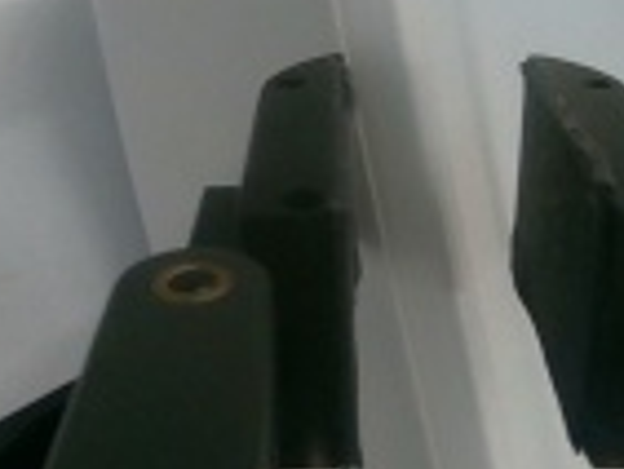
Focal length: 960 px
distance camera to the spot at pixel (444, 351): 4.5 in.
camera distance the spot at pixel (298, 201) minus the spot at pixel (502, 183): -1.3 in.
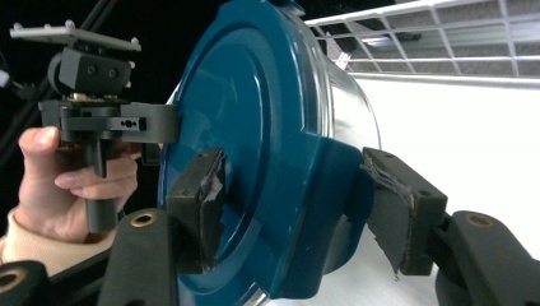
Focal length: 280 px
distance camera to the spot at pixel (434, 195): 2.6 in.
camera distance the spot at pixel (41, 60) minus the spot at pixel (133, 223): 31.0 in.
